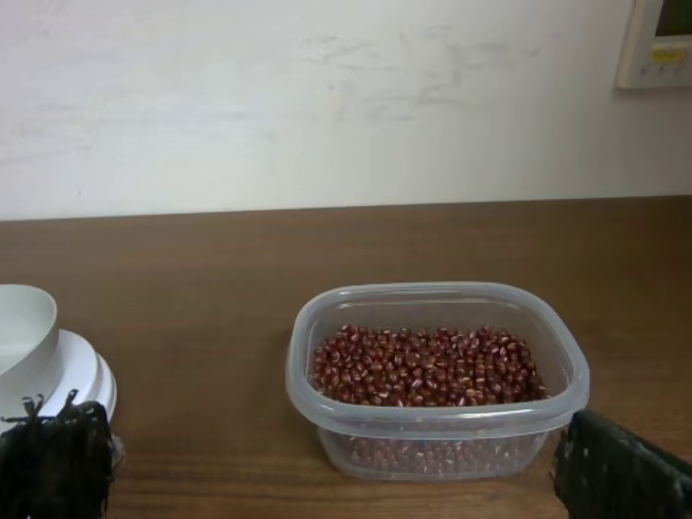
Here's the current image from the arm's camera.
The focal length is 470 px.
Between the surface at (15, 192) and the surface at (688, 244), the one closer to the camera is the surface at (688, 244).
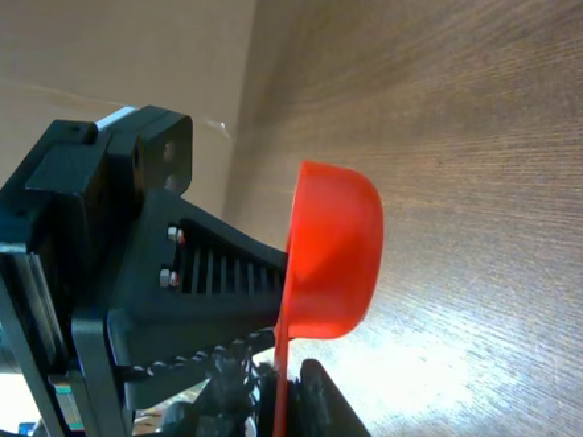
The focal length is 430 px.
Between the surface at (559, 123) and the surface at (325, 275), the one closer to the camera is the surface at (325, 275).
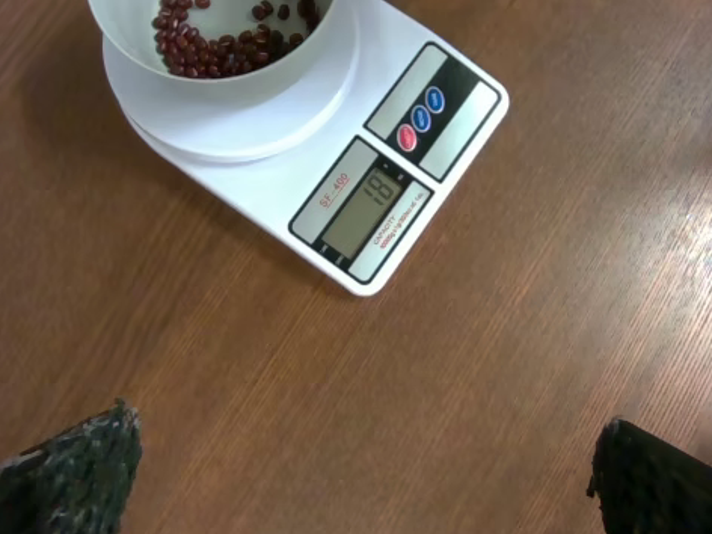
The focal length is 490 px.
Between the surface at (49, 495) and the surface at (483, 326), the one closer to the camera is the surface at (49, 495).
